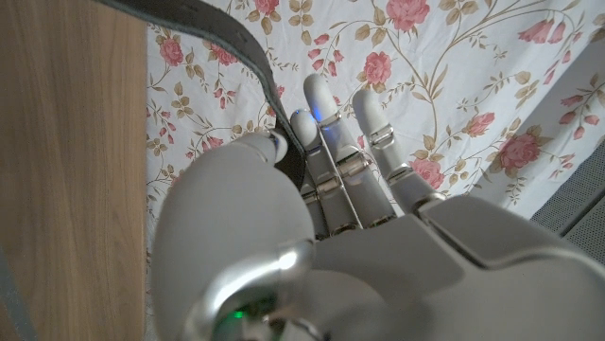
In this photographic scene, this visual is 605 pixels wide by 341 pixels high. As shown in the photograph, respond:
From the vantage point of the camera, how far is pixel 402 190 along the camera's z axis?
105 mm

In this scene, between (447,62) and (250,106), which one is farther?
(250,106)

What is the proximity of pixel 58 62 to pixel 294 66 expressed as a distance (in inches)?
13.75

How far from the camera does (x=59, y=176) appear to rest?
0.346 meters

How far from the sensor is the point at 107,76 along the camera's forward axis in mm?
368

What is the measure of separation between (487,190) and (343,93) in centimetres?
34.5

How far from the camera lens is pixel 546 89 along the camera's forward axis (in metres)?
0.354

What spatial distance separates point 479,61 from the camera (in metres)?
0.334

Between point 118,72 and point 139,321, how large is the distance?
745mm

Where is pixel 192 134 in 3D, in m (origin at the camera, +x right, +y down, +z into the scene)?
(-0.244, -0.088, 0.485)

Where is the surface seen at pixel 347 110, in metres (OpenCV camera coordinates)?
(0.095, -0.116, 0.406)

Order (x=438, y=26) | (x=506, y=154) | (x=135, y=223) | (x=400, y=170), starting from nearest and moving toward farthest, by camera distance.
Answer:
(x=400, y=170) < (x=438, y=26) < (x=506, y=154) < (x=135, y=223)

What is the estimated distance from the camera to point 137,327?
0.720 m

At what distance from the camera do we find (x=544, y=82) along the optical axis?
0.343 m

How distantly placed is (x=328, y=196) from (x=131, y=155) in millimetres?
531

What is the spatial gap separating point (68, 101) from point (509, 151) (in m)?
0.764

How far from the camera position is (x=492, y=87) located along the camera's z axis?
0.341 meters

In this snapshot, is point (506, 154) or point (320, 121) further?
point (506, 154)

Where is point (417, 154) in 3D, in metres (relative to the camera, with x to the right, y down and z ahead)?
(0.231, -0.037, 0.408)

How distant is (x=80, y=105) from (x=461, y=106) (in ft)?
2.088

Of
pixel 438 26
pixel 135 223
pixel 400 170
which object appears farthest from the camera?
pixel 135 223

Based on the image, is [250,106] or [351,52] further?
[250,106]

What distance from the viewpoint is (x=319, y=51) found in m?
0.376
